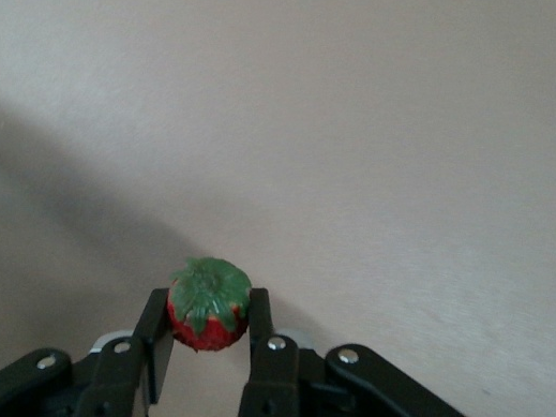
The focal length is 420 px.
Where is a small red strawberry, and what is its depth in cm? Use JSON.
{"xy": [209, 291], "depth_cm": 14.8}
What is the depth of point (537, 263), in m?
0.201
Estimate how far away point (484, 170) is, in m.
0.212
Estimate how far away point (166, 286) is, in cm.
21.4
